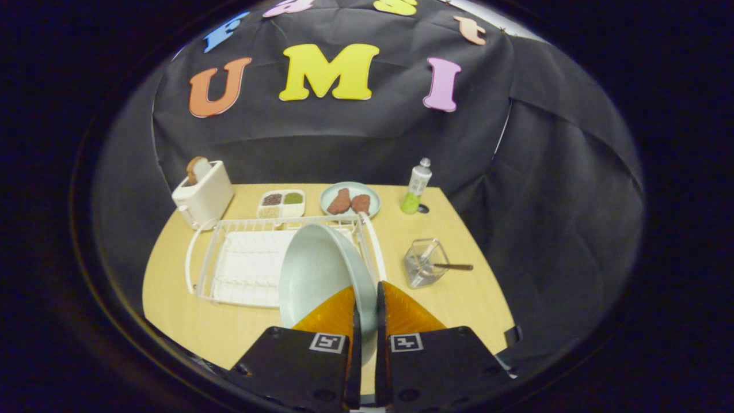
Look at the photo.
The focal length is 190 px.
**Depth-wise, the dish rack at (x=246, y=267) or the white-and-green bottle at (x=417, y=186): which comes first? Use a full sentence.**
Of the white-and-green bottle at (x=417, y=186) and the dish rack at (x=246, y=267), the one nearer the lens is the dish rack.

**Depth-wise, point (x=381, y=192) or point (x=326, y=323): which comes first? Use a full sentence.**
Of point (x=326, y=323) and point (x=381, y=192), the one nearer the lens is point (x=326, y=323).

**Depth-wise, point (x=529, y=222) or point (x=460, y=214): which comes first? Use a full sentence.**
Of point (x=460, y=214) and point (x=529, y=222), the one nearer the lens is point (x=529, y=222).

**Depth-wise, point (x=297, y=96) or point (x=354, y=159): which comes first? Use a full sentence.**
Of point (x=354, y=159) and point (x=297, y=96), the one nearer the lens is point (x=297, y=96).

